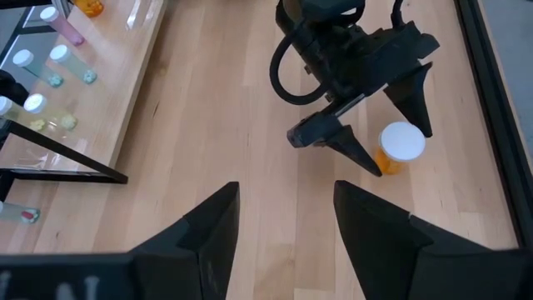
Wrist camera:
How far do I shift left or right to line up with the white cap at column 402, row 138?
right by 13.8 centimetres
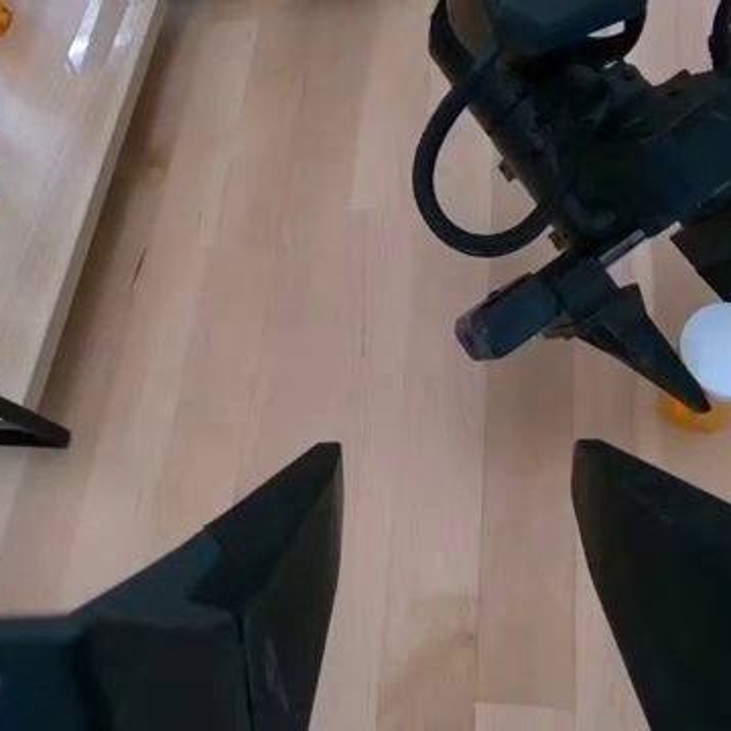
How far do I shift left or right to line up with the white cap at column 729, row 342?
right by 13.3 centimetres
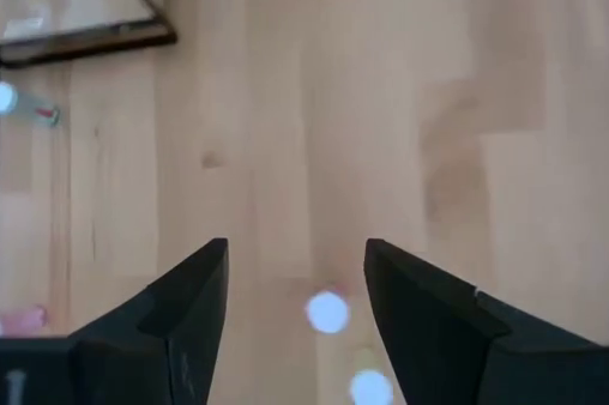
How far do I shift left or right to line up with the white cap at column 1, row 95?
left by 23.7 centimetres
